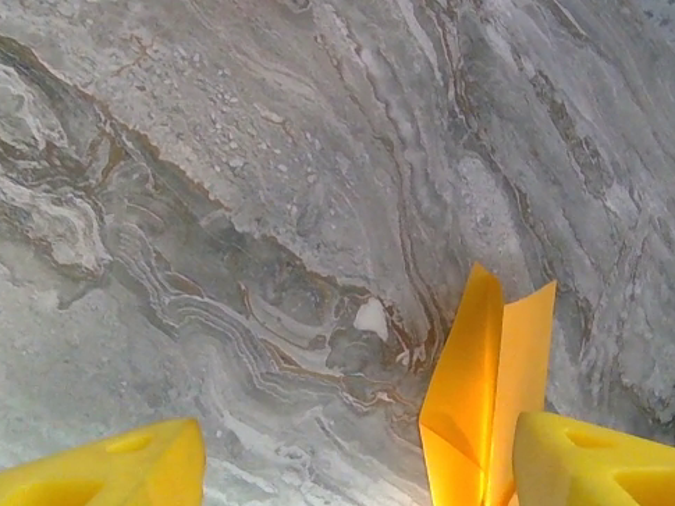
* **the point at (130,499) depth value:** 2.6 inches
* **the point at (462,309) distance from viewpoint:** 11.7 inches
* **estimated depth of the point at (447,84):** 12.7 inches
* **the point at (433,463) camera range:** 10.5 inches
* **straight-line distance the point at (73,338) to the point at (625,437):** 6.5 inches
* **true distance the point at (130,499) to the point at (433,463):** 8.9 inches
* **estimated depth of the point at (631,466):** 2.8 inches
